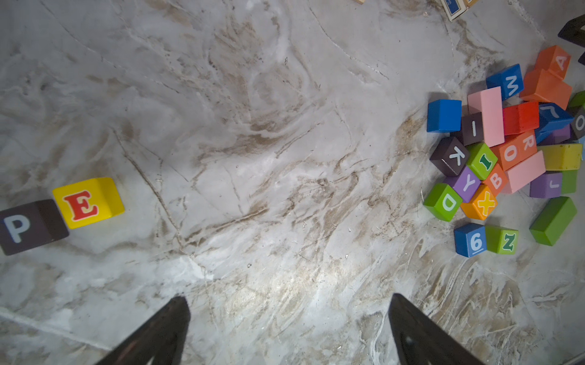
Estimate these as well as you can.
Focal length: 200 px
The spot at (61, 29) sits 0.150 m from the camera.
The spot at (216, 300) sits 0.193 m from the camera.
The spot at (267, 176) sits 0.193 m from the camera.
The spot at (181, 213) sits 0.179 m from the camera.
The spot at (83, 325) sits 0.170 m from the camera.
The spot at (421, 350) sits 0.071 m from the camera.
